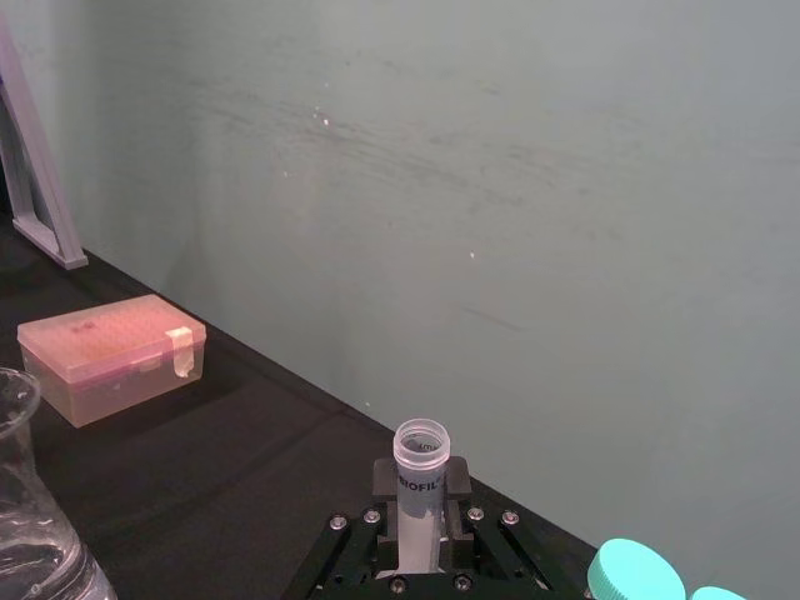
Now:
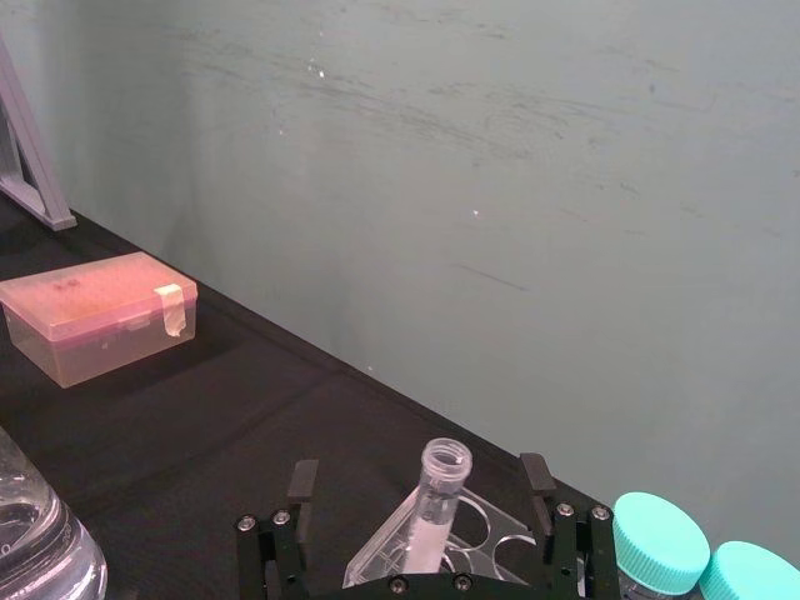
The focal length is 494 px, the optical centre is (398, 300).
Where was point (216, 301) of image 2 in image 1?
[222, 342]
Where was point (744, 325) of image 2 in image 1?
[731, 367]
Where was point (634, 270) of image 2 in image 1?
[625, 313]
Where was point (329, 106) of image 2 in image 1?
[332, 152]
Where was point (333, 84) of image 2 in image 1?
[336, 131]
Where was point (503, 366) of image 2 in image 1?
[499, 404]
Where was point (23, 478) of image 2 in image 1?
[51, 520]
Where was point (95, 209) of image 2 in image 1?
[102, 245]
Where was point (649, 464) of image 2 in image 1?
[644, 503]
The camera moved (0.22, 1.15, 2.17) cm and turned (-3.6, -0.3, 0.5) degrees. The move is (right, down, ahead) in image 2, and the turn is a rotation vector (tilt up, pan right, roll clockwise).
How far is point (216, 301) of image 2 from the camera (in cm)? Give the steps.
Match in image 1: (222, 342)
Lens distortion: small
Without the rotation = (222, 342) rotated by (3.6, 0.3, -0.5) degrees = (226, 312)
Shift in y = 312 - 301 = 11 px
Pixels from centre = 312 - 300 = 12 px
Depth = (focal length * move down - pixels from centre * move ahead) / shift = (494 * 1.15 - 12 * 2.17) / 11 = (568.1 - 26.04) / 11 = 542.06 / 11 = 49.3 cm
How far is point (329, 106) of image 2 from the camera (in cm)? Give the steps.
Match in image 1: (332, 152)
Lens distortion: small
Without the rotation = (332, 152) rotated by (3.6, 0.3, -0.5) degrees = (332, 118)
Shift in y = 118 - 106 = 12 px
Pixels from centre = 118 - 300 = -182 px
Depth = (focal length * move down - pixels from centre * move ahead) / shift = (494 * 1.15 - (-182) * 2.17) / 12 = (568.1 - (-394.94)) / 12 = 963.04 / 12 = 80.3 cm
